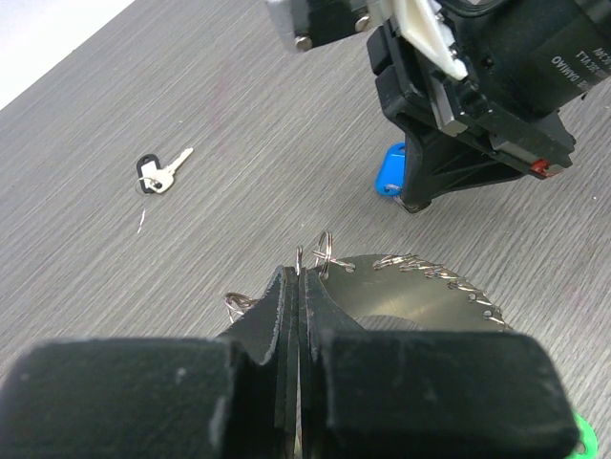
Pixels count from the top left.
(1) Would the black motor housing at (535,67) be farther from the viewpoint than pixel (450,200)? Format: JSON
Solution: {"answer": false}
(2) Tell me how far into the scene pixel (208,241) sits, measured from the camera. (Unit: meters) Format: JSON
Solution: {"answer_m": 0.294}
(3) What's the depth to pixel (256,143)? (Unit: meters) Format: JSON
Solution: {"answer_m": 0.329}
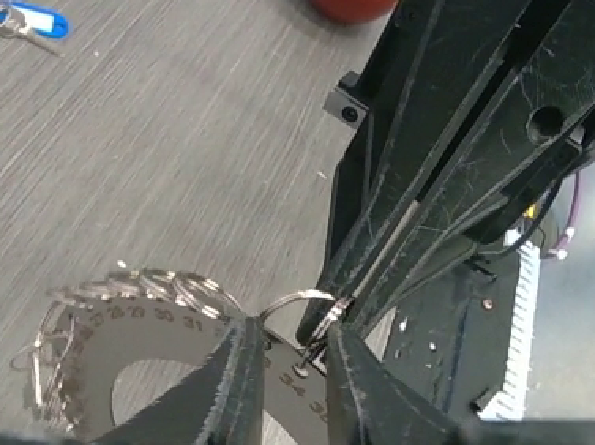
(4) Would the blue-headed key at (30,21) be farther from the viewpoint than pixel (37,300)? Format: JSON
Solution: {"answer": true}
(5) Tell me how far into the scene pixel (436,46) sits, measured from the camera. (Unit: meters) Format: JSON
Solution: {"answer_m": 0.155}
(6) What's the depth to pixel (29,106)? (Unit: meters) Format: JSON
Solution: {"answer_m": 0.417}
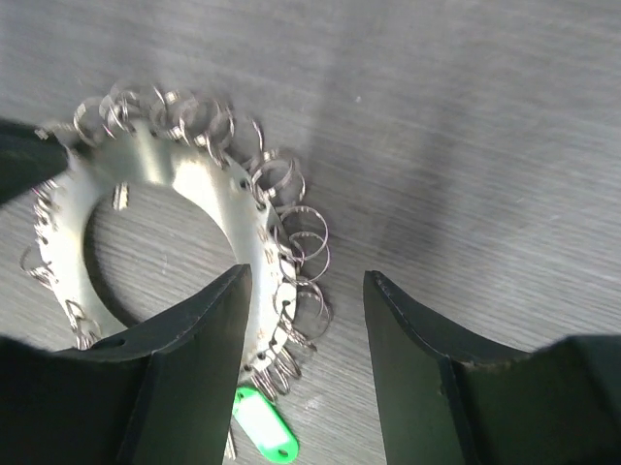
(7) Would pixel (220,429) be farther from the viewpoint than the green key at (264,426)? Format: JSON
Solution: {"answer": false}
(8) Tell me how far into the scene pixel (290,364) sits, measured from the camera. (Unit: meters) Format: JSON
Solution: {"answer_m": 0.186}
(9) What's the depth to pixel (49,266)? (Unit: meters) Format: JSON
Solution: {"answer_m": 0.204}
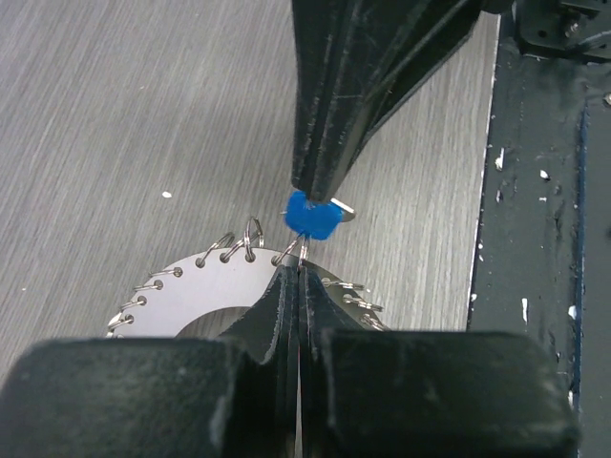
(10) Would the blue key at (313,217) be farther from the viewpoint than pixel (407,225)? Format: JSON
Solution: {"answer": false}
(11) Tell me how far into the scene pixel (487,148) sits, measured from the camera. (Unit: meters) Format: JSON
Solution: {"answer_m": 0.242}
(12) What's the depth to pixel (283,18)? (Unit: meters) Format: JSON
Solution: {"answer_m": 0.271}
